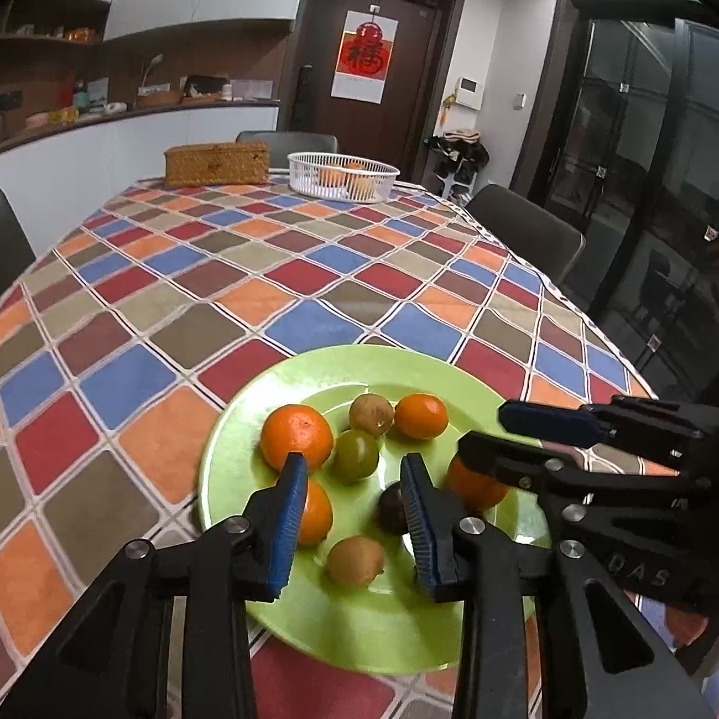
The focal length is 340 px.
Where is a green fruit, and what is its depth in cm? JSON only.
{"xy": [356, 460], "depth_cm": 18.0}
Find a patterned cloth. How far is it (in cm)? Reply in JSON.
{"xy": [218, 265], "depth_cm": 36.3}
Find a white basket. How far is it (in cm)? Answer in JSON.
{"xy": [322, 176], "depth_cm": 61.2}
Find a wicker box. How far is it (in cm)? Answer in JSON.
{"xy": [227, 163], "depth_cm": 63.0}
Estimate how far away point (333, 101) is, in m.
1.634
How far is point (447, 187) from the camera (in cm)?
178.3
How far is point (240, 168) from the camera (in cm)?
64.9
